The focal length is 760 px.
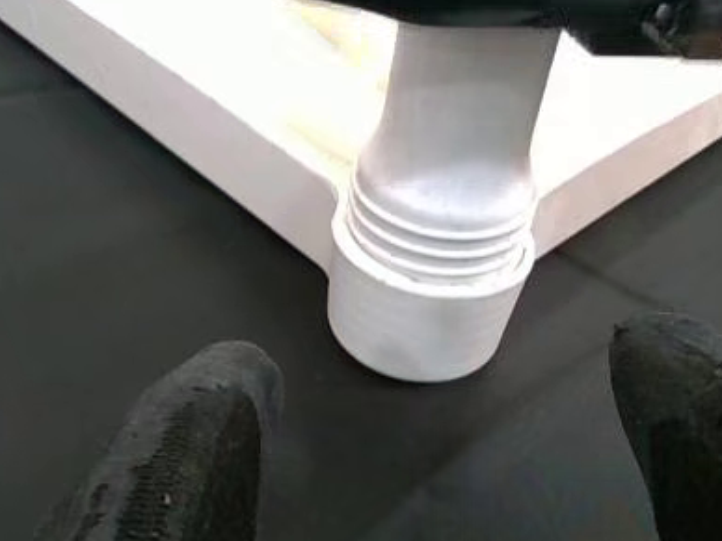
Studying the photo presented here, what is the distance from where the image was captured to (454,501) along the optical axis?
173mm

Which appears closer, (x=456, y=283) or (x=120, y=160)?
(x=456, y=283)

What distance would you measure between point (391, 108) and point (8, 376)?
111mm

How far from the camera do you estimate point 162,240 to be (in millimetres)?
226

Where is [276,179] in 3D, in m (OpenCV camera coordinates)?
(-0.024, -0.026, 0.217)

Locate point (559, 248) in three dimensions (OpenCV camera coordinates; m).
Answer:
(0.067, -0.008, 0.254)

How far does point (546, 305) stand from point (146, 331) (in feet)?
0.385

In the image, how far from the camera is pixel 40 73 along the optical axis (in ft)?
0.957

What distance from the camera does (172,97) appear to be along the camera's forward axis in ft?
0.793

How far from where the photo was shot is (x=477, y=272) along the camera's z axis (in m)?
0.170

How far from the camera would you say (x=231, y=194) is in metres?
0.236

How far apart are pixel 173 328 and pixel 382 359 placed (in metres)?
0.056

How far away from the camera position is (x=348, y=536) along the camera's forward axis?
6.42 inches

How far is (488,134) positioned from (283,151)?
0.075 metres

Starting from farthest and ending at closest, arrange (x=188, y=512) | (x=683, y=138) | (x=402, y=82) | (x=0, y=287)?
(x=683, y=138) → (x=0, y=287) → (x=402, y=82) → (x=188, y=512)

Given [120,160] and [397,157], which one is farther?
[120,160]

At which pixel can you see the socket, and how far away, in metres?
(428,285), 0.170 metres

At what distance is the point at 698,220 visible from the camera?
28.8cm
